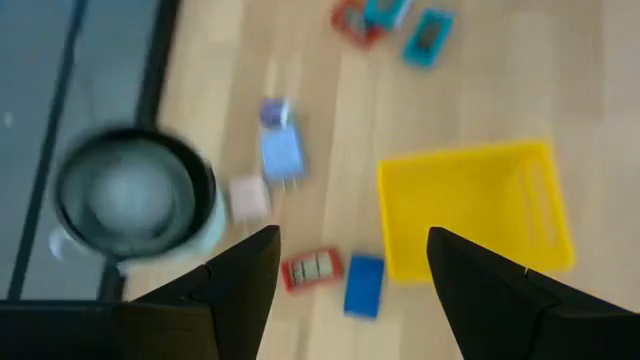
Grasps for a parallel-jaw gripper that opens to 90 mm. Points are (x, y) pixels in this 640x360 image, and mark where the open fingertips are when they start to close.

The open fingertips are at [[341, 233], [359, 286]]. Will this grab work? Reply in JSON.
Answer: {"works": false, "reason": "misses"}

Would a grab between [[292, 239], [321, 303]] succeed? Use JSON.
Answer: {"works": true}

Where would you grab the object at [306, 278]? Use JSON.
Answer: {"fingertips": [[307, 242], [319, 295]]}

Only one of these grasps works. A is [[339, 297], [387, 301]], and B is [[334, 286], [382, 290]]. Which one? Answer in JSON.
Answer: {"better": "A", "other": "blocked"}

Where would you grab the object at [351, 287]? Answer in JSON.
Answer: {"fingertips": [[354, 242], [376, 327]]}

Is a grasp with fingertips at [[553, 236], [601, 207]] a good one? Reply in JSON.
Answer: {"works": false, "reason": "finger_hits_object"}

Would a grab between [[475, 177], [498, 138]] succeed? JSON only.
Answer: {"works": true}

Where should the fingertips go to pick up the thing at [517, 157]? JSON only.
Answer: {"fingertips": [[469, 137], [484, 181]]}

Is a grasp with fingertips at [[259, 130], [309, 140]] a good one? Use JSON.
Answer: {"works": true}

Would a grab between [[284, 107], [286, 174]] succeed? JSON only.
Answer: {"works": false, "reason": "finger_hits_object"}

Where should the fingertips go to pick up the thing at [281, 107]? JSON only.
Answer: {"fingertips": [[258, 123], [314, 157]]}

